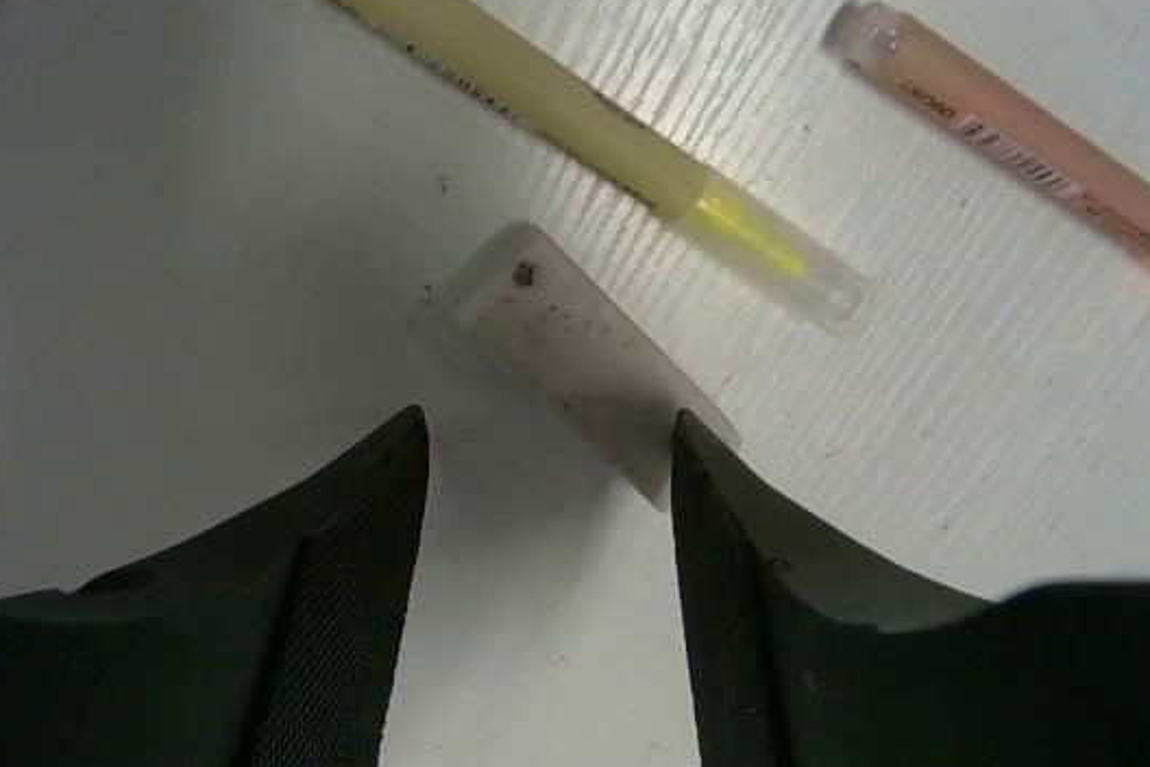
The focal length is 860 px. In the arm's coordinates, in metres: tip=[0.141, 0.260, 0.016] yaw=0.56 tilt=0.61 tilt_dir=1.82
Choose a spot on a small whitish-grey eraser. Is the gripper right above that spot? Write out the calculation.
Small whitish-grey eraser: at (521, 297)
Going straight down, the gripper lands at: (539, 412)
Offset right in the image: about -0.003 m
Offset up in the image: about 0.022 m
Image right, in the arm's axes = (cos(yaw), sin(yaw)) = (cos(0.56), sin(0.56)) = (0.847, 0.531)
Image up, in the arm's axes = (-sin(yaw), cos(yaw)) = (-0.531, 0.847)
Move = offset right * image right + offset up * image up = -0.003 * (0.847, 0.531) + 0.022 * (-0.531, 0.847) = (-0.014, 0.017) m
Goal = tip + move = (0.141, 0.260) + (-0.014, 0.017) = (0.127, 0.277) m
Distance to move = sqrt((-0.014)^2 + 0.017^2) = 0.022 m
Lined up (within 0.02 m)? 0.022 >= 0.02, so no
